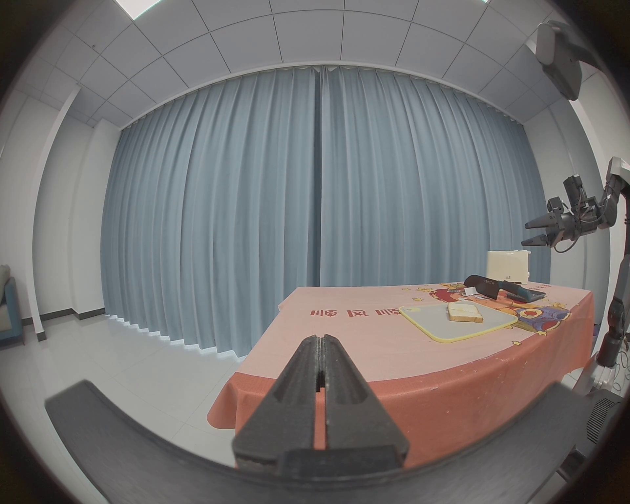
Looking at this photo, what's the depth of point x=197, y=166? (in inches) 48.2 in
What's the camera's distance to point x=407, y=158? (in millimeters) 1157 mm
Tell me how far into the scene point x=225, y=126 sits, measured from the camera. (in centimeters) 119.6 cm
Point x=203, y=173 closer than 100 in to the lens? yep
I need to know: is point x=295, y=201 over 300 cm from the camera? nope
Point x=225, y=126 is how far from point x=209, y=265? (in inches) 48.4 in
